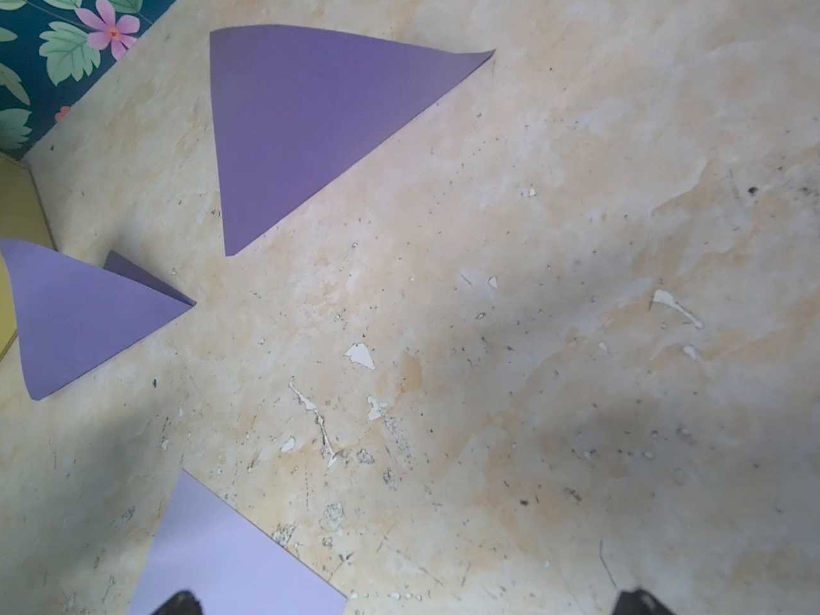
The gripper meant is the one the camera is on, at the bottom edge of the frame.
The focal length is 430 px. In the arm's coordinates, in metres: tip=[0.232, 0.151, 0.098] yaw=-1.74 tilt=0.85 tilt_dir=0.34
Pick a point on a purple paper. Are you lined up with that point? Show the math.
Purple paper: pixel (313, 92)
Spot straight below the gripper: (513, 557)
Offset right in the image: about -0.073 m
Offset up in the image: about 0.205 m
Image right, in the arm's axes = (cos(yaw), sin(yaw)) = (cos(-1.74), sin(-1.74)) = (-0.168, -0.986)
Image up, in the arm's axes = (-sin(yaw), cos(yaw)) = (0.986, -0.168)
Move = offset right * image right + offset up * image up = -0.073 * (-0.168, -0.986) + 0.205 * (0.986, -0.168) = (0.214, 0.038) m
New position = tip + move = (0.232, 0.151) + (0.214, 0.038) = (0.446, 0.189) m
Length of the move = sqrt(0.214^2 + 0.038^2) = 0.217 m
Lined up (within 0.02 m)? 0.217 >= 0.02, so no
